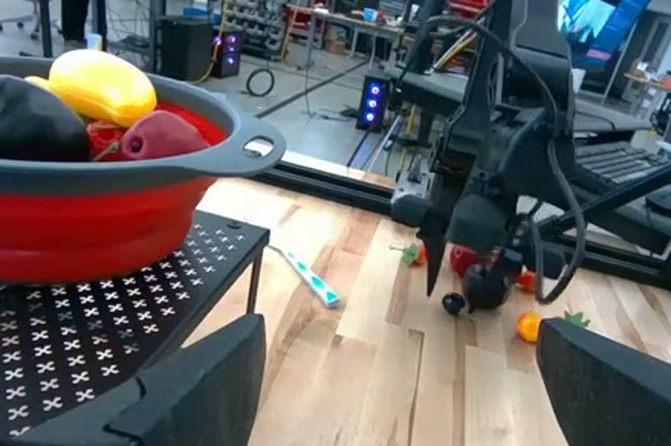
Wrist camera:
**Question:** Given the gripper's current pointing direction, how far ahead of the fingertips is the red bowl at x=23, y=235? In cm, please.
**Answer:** 9.6

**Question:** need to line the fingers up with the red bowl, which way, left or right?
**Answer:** left

